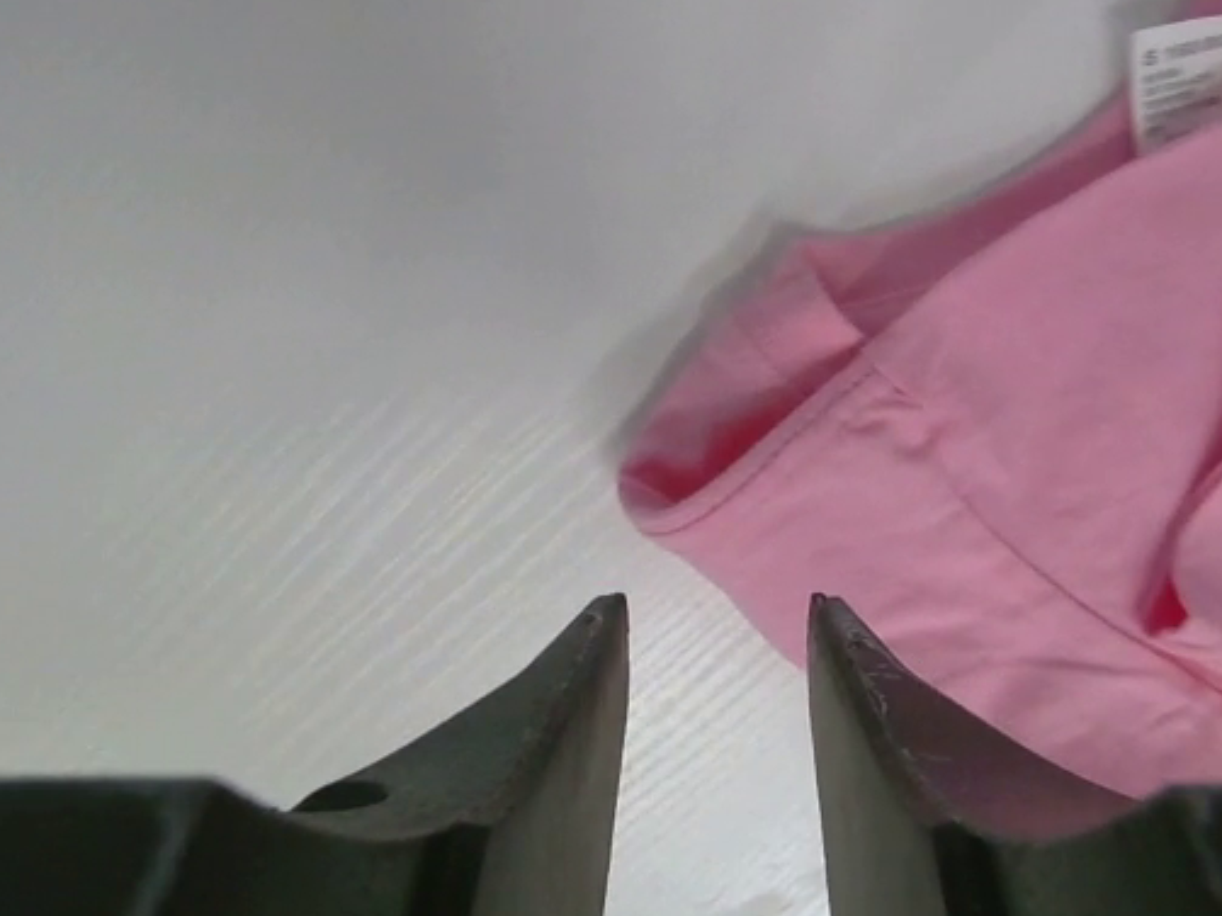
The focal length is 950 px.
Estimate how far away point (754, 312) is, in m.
0.20
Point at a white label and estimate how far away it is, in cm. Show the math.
Location: (1194, 71)
Endpoints: (1193, 21), (1209, 119)
Apparent span = sqrt((1209 - 1193)^2 + (119 - 21)^2) = 99 px
True span ≈ 2.0 cm
Depth = focal length * true span / apparent span = 950 * 2.0 / 99 = 19.2 cm
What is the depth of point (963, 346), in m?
0.21
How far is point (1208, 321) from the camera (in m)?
0.22
